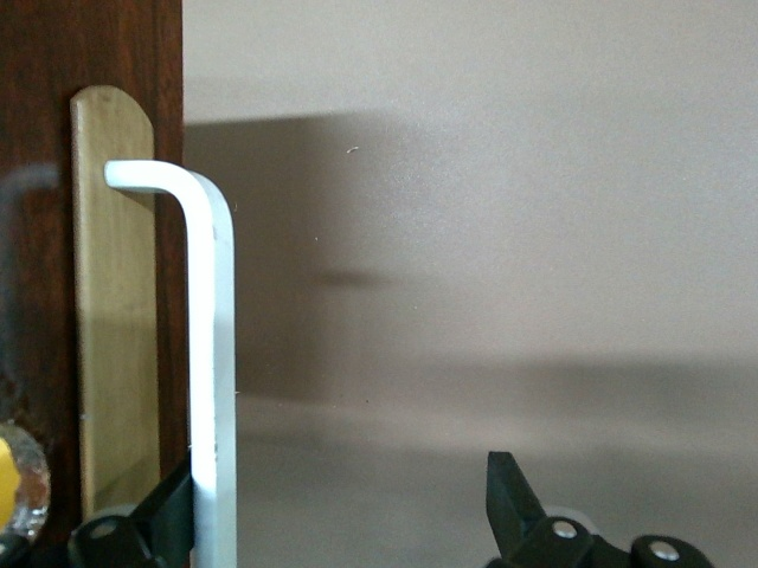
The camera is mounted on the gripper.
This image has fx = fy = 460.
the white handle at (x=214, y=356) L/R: left
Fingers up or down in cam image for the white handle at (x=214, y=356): up
